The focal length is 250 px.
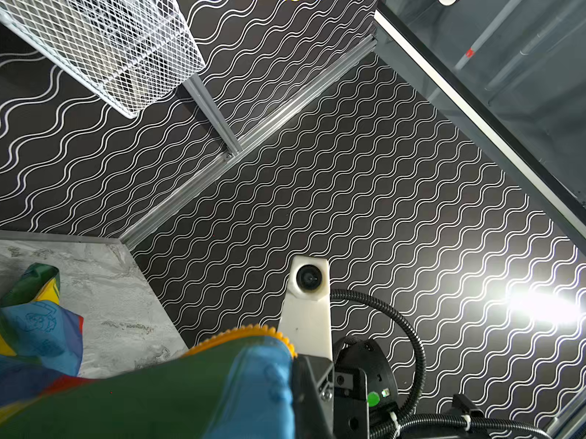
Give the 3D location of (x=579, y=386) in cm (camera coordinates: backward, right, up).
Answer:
(-54.3, 62.1, -33.7)

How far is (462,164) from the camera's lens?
629 millimetres

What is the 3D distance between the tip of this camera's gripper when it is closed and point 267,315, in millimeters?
550

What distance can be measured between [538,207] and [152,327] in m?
0.941

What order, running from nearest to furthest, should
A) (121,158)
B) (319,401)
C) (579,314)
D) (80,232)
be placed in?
1. (319,401)
2. (121,158)
3. (80,232)
4. (579,314)

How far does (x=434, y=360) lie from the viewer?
1.889ft

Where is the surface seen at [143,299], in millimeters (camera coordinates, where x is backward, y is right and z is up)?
(-547, -331, -163)

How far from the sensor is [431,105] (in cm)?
65.9

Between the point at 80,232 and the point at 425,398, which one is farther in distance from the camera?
the point at 425,398

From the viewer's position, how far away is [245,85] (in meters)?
0.517

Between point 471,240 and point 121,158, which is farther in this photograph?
point 471,240

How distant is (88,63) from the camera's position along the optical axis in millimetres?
198

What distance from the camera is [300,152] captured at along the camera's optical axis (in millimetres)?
663

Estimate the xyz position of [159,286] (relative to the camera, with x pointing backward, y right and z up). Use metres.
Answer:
(-0.632, -0.341, -0.160)

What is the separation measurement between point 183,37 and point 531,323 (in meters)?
0.830

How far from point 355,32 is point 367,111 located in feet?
0.668

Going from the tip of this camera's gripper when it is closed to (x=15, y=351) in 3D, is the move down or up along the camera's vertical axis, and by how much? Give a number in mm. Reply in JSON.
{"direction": "down", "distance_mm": 88}

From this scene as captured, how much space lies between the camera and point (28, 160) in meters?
0.348

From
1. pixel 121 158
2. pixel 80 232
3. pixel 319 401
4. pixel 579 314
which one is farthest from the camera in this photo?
pixel 579 314

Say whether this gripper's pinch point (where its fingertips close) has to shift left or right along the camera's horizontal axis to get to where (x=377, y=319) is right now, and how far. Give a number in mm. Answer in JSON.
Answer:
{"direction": "right", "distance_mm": 206}

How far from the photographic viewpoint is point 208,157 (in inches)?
24.37

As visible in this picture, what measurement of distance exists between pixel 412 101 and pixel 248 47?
467 mm

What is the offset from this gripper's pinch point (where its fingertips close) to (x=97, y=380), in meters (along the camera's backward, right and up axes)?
(0.004, -0.072, -0.009)

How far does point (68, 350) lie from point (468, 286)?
0.750 m

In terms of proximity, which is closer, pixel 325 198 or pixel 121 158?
pixel 121 158

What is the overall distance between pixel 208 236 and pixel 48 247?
298 millimetres

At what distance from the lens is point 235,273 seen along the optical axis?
0.629 m
